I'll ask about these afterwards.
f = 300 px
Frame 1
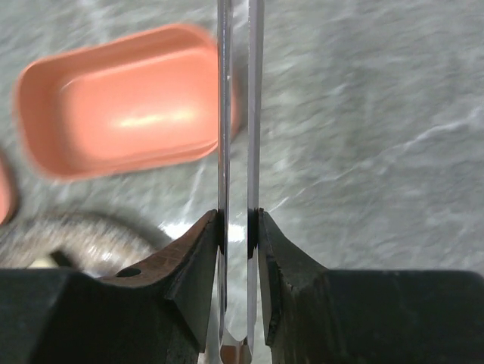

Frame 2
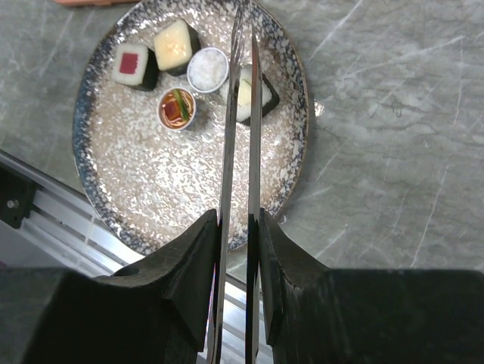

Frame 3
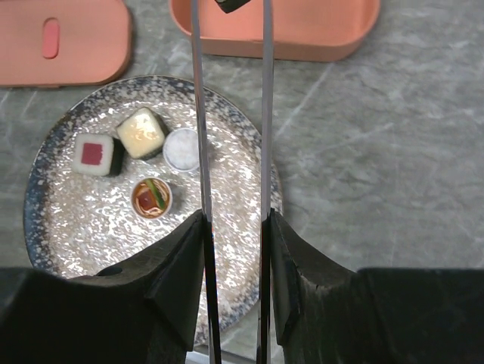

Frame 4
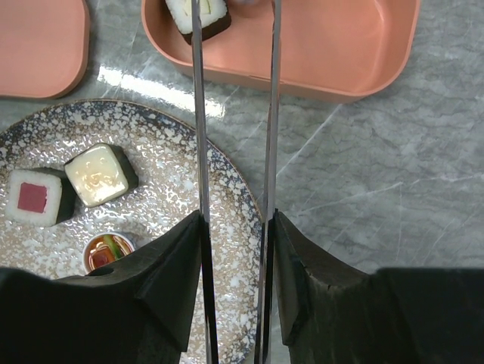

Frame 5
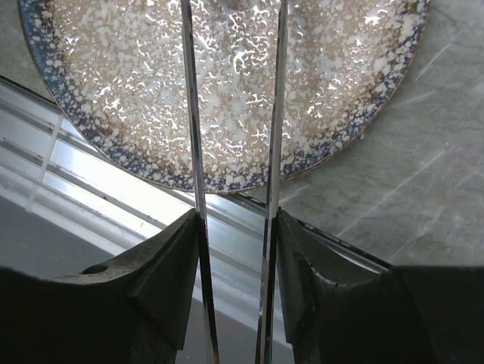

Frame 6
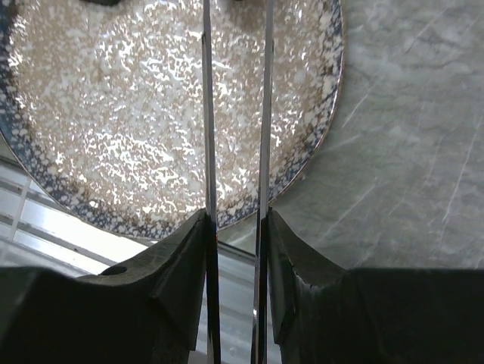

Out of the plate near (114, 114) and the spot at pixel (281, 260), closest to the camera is the spot at pixel (281, 260).
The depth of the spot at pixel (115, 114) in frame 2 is 13.3 inches.
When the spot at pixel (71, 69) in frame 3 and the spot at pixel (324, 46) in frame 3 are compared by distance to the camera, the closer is the spot at pixel (324, 46) in frame 3.
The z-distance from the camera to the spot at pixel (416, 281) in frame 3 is 1.3 inches.
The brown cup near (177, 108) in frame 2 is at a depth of 11.1 inches.
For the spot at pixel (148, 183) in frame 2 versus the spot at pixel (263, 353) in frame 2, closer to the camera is the spot at pixel (263, 353) in frame 2.
